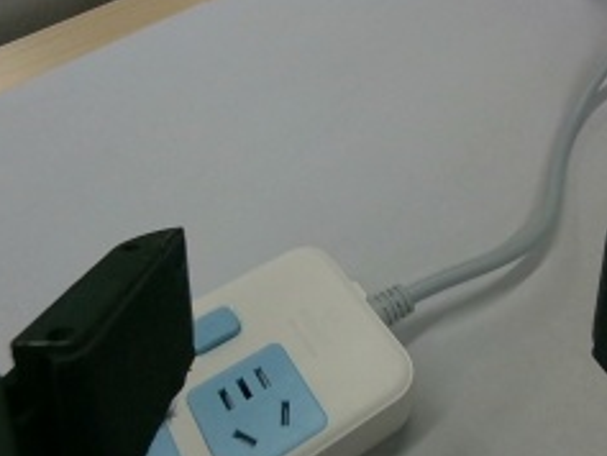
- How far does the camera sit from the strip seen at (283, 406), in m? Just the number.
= 0.173
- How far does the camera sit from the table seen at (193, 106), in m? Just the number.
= 0.330
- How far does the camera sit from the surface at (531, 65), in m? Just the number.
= 0.326
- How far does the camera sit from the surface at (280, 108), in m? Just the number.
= 0.320
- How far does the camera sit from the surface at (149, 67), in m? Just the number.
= 0.361
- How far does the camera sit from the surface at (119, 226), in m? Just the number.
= 0.273
